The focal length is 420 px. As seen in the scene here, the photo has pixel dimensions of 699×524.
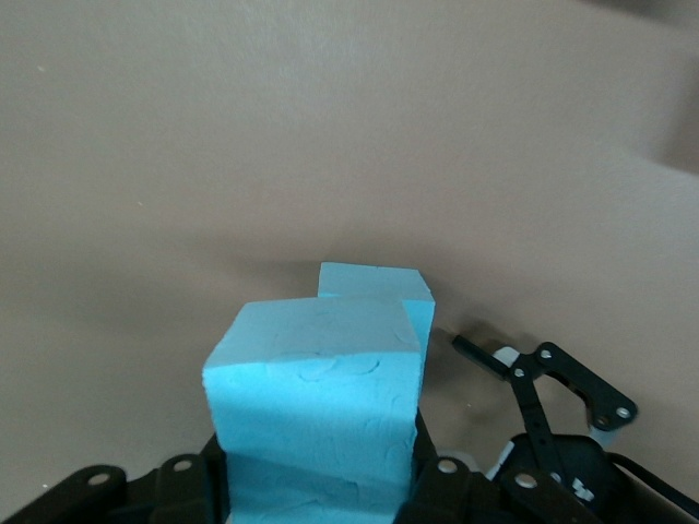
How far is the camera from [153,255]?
10.61 inches

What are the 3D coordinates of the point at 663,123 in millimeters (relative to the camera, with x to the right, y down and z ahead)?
(187, -86, 252)

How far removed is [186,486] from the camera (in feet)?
0.339

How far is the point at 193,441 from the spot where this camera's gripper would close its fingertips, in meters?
0.192

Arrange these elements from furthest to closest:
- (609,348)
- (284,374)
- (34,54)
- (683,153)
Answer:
1. (609,348)
2. (683,153)
3. (34,54)
4. (284,374)

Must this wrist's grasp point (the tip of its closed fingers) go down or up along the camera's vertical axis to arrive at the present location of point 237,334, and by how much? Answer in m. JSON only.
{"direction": "up", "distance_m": 0.040}

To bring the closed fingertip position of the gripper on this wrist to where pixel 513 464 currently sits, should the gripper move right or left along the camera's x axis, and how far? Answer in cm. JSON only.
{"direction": "right", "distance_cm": 9.5}

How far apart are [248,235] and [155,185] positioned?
0.063 metres

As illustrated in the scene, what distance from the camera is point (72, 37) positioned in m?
0.233

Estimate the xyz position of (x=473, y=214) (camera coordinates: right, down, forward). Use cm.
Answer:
(7.6, -3.3, 26.6)

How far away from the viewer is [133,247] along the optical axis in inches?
10.54

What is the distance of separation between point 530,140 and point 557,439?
17.0cm

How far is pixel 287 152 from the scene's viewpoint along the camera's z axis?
253 mm

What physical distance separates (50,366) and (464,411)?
29.3 cm

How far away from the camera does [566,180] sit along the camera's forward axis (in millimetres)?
261

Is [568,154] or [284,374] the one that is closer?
[284,374]

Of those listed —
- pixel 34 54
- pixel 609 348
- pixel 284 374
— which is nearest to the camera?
pixel 284 374

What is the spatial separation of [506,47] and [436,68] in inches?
1.62

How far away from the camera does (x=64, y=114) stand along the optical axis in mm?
244

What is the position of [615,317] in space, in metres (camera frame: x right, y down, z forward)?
(0.180, 0.035, 0.288)

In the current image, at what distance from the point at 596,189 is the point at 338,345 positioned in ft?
0.721

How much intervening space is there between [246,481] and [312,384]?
3.7cm

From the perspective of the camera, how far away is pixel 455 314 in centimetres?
28.5

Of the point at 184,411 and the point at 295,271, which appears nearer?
the point at 295,271

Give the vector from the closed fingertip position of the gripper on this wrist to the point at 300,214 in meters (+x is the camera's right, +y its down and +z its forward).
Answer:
(-0.022, -0.095, 0.100)

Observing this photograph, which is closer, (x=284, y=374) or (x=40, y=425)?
(x=284, y=374)

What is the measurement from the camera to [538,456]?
21.4 centimetres
